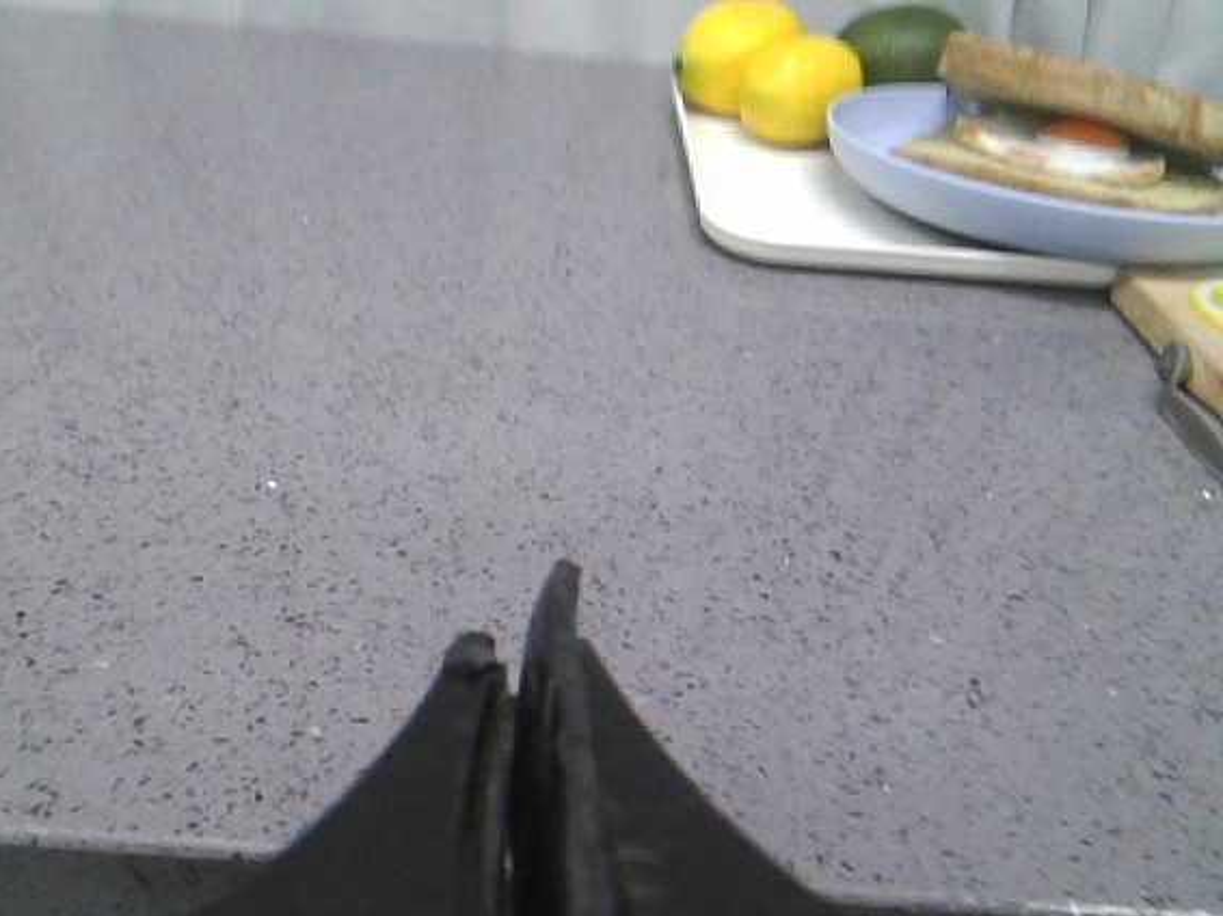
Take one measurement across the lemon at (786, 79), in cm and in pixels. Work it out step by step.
Physical size: about 4.9 cm
Endpoints: (755, 59), (827, 106)
Size in the image = sqrt((827 - 755)^2 + (106 - 59)^2) = 86 px
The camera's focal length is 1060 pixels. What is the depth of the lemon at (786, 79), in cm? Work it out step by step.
Depth = focal length * physical size / size in the image = 1060 * 4.9 / 86 = 60.4 cm
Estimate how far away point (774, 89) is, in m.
0.583
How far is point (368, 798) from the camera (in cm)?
8.2
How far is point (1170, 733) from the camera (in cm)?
26.1
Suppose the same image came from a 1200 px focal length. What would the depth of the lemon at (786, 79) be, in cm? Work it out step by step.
Depth = focal length * physical size / size in the image = 1200 * 4.9 / 86 = 68.4 cm
